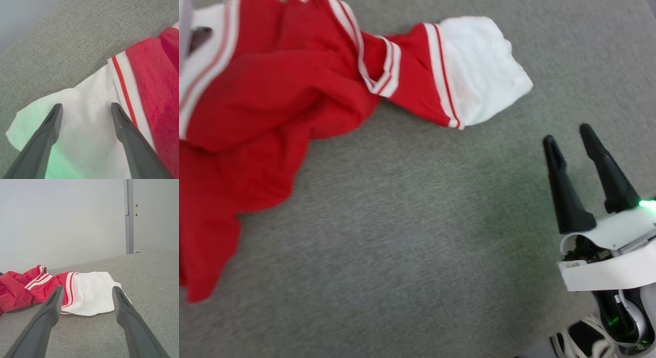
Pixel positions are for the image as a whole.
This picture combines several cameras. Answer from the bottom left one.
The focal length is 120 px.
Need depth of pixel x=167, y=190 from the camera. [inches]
20.0 inches
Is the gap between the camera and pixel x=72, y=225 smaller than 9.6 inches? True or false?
False
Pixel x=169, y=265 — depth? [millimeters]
321 millimeters
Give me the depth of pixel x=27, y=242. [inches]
20.3 inches
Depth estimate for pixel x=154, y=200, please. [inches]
20.5 inches
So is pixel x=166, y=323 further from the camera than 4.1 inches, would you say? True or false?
True
